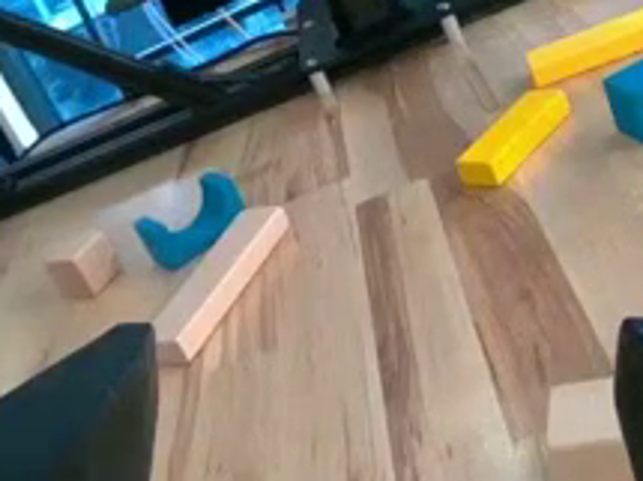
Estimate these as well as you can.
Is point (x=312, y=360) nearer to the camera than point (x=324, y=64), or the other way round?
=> point (x=312, y=360)
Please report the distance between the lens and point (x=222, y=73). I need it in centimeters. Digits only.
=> 80.8
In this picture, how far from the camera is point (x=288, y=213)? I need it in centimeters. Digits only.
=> 58.8
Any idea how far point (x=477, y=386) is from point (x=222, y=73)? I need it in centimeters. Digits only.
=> 48.9
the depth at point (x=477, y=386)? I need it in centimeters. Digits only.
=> 38.4
